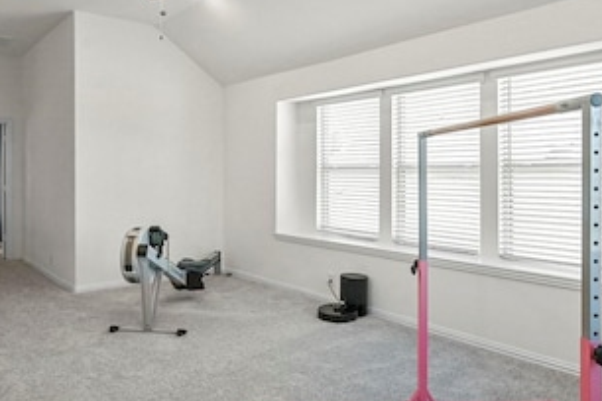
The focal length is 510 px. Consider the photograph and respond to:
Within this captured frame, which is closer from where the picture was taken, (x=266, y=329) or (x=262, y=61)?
(x=266, y=329)

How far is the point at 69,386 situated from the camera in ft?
10.5

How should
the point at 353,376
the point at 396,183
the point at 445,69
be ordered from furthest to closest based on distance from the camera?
1. the point at 396,183
2. the point at 445,69
3. the point at 353,376

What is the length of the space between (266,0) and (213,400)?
3561 mm

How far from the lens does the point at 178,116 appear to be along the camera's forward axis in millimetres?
6419

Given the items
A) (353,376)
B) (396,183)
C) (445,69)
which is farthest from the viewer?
(396,183)

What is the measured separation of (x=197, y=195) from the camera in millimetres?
6672

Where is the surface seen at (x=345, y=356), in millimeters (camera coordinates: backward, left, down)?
(-3881, -306, 1141)

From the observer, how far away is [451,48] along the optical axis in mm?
4241

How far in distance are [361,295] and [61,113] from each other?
13.2 ft

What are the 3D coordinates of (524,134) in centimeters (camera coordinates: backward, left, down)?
(-413, -172, -52)

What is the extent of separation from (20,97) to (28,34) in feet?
5.07

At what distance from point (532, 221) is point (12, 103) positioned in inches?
289

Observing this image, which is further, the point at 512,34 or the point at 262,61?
the point at 262,61

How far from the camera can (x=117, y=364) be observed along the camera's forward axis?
359 cm

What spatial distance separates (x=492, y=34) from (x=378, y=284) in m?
2.41

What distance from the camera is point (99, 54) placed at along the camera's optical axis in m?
5.64

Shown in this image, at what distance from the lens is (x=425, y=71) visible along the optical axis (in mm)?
4444

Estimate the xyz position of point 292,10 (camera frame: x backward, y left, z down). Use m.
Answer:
(-4.82, 0.10, -1.81)

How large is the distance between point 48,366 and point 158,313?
140 centimetres

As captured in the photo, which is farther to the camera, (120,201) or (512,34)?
(120,201)

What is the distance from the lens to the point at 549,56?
3.80 meters

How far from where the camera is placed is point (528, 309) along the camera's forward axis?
392 centimetres
